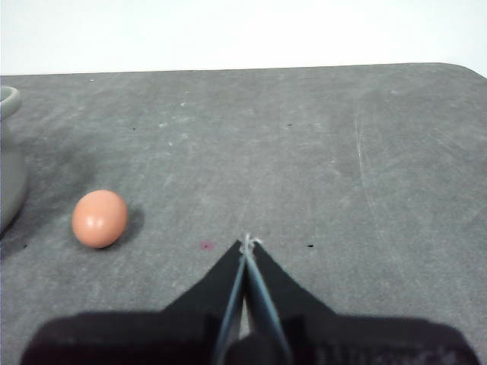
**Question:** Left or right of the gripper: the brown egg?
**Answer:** To grasp the brown egg, the jaws have to slide left.

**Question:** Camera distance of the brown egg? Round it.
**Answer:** The photo places the brown egg at a depth of 11 inches.

